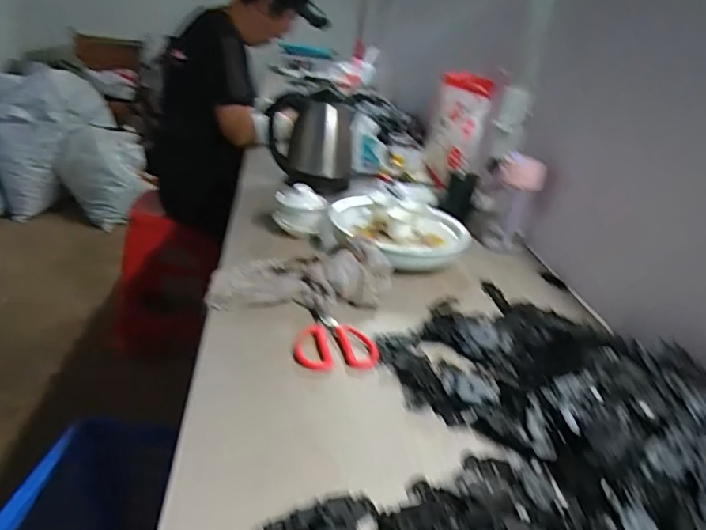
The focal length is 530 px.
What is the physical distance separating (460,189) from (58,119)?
178.7cm

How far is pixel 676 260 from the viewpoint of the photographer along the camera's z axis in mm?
1056

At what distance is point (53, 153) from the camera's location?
2207mm

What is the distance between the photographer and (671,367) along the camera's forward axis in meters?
0.567

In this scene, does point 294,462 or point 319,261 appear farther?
point 319,261

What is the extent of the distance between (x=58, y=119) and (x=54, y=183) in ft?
0.871

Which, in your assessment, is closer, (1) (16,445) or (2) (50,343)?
(1) (16,445)

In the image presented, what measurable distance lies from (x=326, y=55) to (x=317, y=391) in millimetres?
2218

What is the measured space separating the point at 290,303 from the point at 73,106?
6.298 ft

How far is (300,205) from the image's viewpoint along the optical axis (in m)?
0.954

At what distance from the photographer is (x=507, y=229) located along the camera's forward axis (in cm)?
104.3

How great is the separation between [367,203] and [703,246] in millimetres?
662

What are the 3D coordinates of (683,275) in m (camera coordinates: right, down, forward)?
(0.661, 0.021, 1.050)

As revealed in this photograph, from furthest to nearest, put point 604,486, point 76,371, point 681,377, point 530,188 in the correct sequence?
1. point 76,371
2. point 530,188
3. point 681,377
4. point 604,486

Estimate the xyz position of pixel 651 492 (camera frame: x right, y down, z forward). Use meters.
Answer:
(0.266, 0.202, 0.468)

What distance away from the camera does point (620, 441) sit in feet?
1.675

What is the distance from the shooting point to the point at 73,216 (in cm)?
223.8

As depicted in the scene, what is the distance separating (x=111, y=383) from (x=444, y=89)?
3.904ft

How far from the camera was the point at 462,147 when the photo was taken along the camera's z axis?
1242 mm

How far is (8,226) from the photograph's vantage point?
7.141 feet

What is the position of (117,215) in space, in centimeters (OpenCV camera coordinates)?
(-97.8, -20.5, 224.2)

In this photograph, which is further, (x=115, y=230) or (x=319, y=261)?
(x=115, y=230)

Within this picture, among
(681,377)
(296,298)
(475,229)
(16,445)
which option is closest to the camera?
(681,377)
